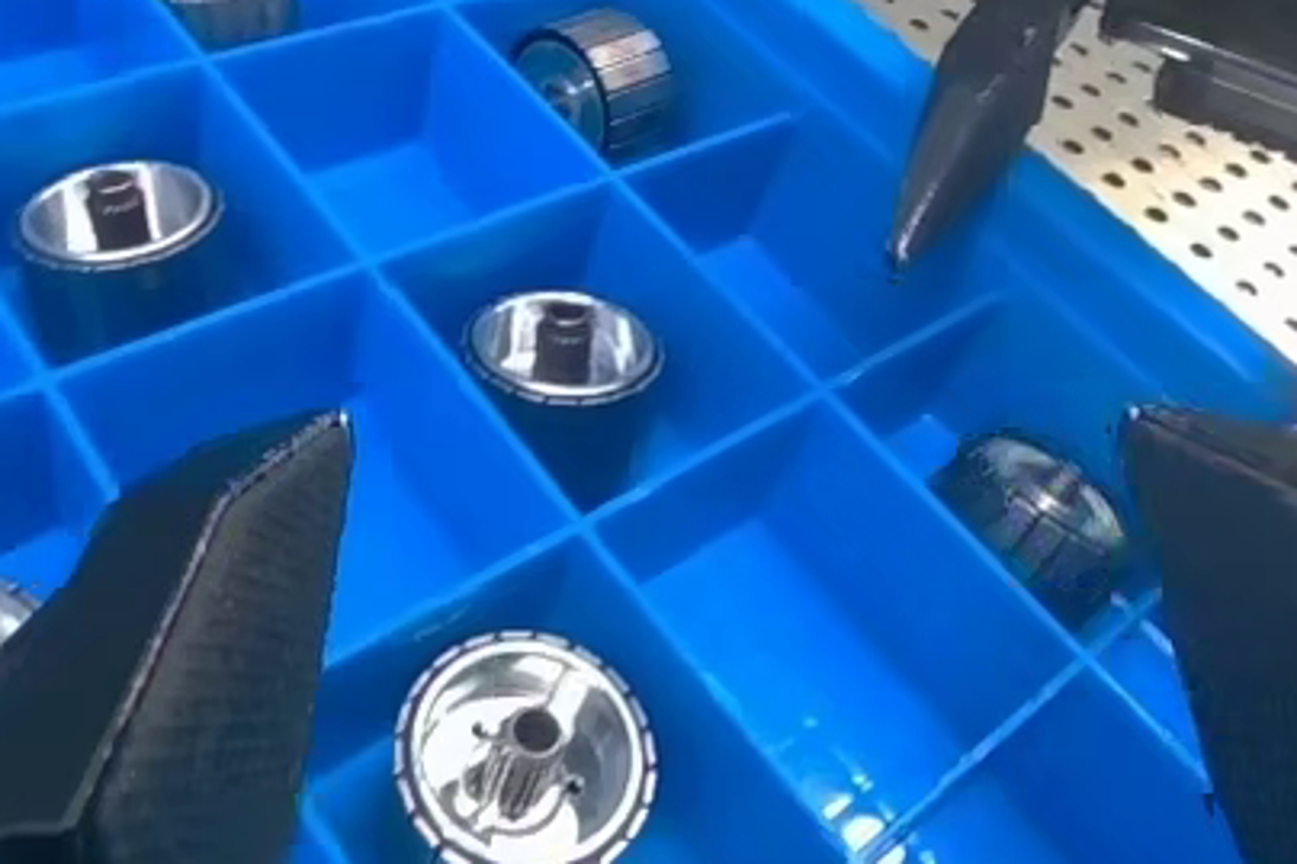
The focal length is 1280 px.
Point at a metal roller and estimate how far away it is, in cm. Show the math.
Position in the image: (528, 772)
Endpoints: (396, 783), (656, 783)
Size in the image = 656 - 396 = 260 px
Physical size ≈ 3.4 cm
Distance = focal length × physical size / size in the image = 1280 × 3.4 / 260 = 16.7 cm
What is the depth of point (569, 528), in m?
0.18
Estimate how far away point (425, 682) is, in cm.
17.3
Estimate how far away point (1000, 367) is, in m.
0.24
